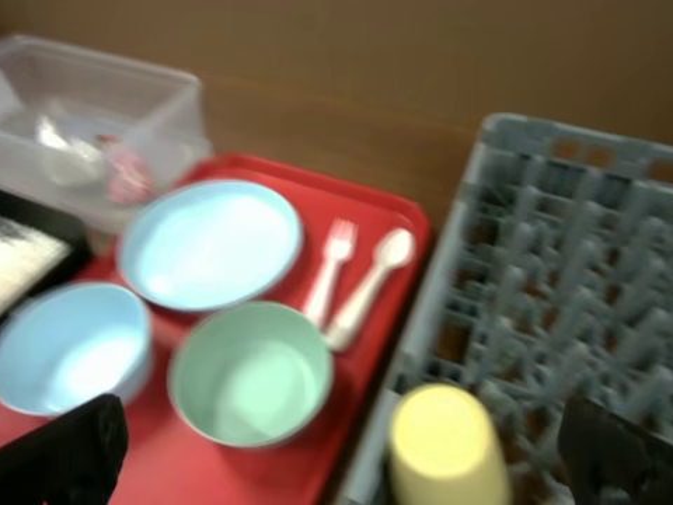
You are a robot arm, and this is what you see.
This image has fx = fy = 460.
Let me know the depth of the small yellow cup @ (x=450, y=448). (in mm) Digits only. 245
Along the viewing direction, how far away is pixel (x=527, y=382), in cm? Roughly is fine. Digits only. 37
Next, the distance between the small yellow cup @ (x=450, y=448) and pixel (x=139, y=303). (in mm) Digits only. 277
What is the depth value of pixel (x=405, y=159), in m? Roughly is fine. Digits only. 0.61
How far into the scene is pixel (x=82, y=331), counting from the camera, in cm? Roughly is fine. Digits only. 42
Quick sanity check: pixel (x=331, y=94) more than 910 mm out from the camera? no
